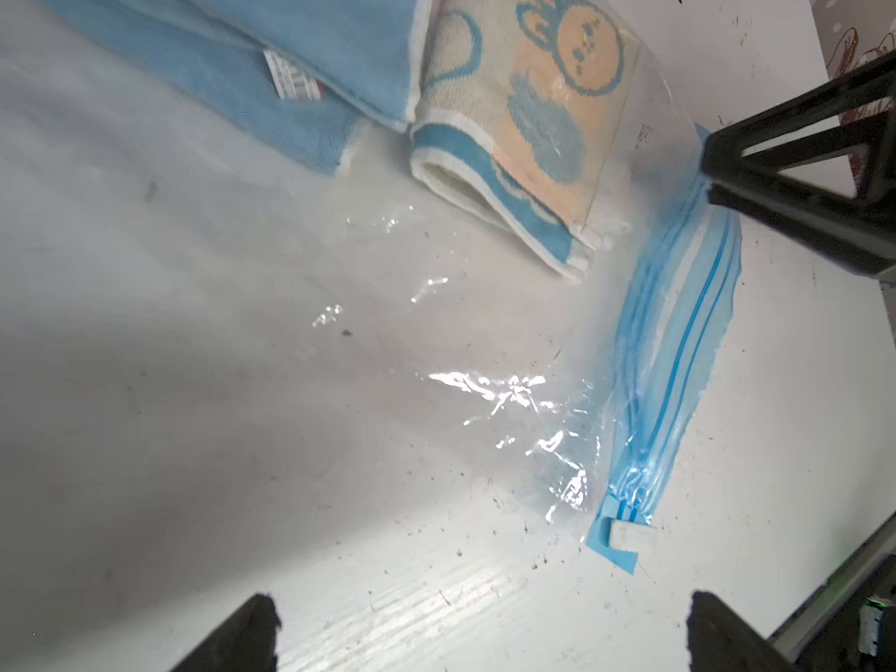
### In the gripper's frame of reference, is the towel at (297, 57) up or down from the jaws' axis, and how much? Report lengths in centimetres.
up 10.9 centimetres

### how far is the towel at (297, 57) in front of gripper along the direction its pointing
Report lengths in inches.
4.8 inches

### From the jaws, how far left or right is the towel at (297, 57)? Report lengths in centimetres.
left 6.4 centimetres

